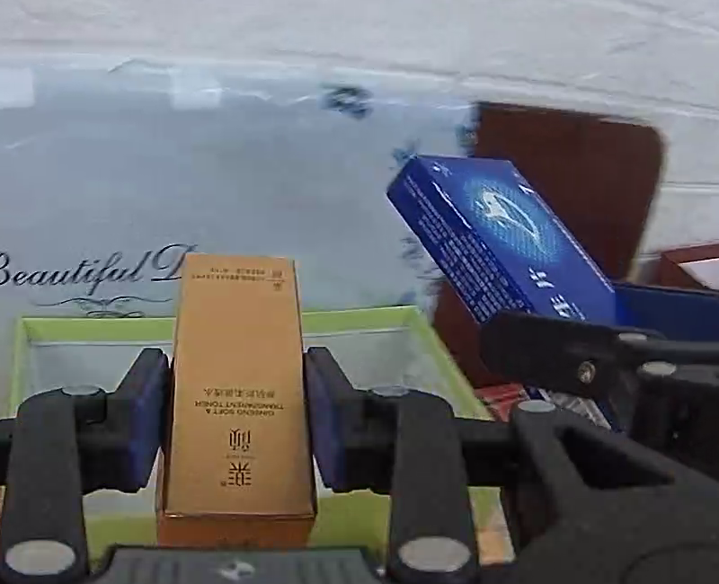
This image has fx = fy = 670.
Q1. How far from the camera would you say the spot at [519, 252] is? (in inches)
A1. 7.8 inches

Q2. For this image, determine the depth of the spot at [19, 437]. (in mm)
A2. 83 millimetres

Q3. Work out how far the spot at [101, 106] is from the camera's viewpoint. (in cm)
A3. 33.8 centimetres

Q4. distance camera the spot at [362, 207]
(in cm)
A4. 43.7 centimetres

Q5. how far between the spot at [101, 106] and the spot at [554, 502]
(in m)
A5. 0.335 metres

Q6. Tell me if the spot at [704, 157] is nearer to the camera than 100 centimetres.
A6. Yes

